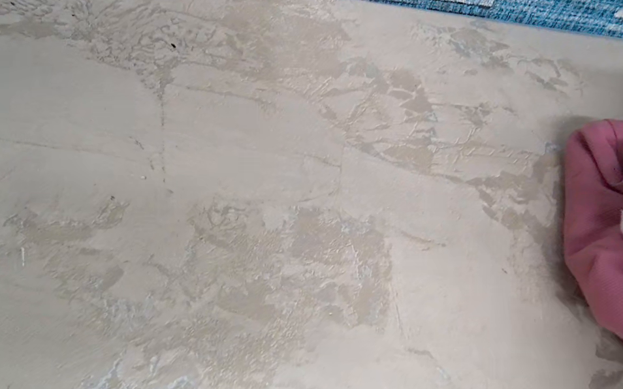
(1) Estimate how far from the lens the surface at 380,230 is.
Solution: 0.326 m or so.
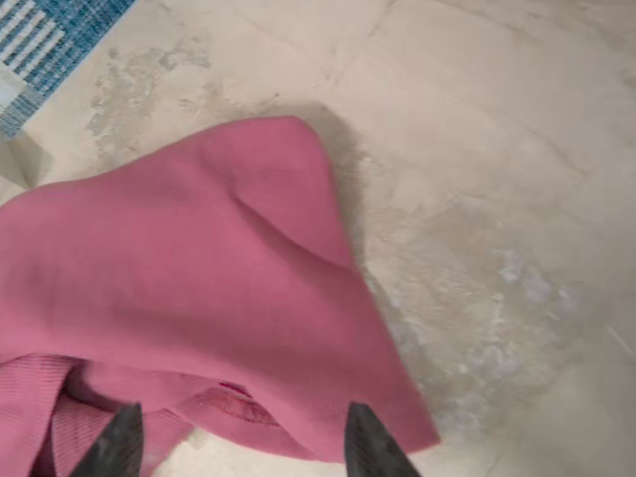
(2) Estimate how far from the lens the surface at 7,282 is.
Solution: 0.192 m or so.
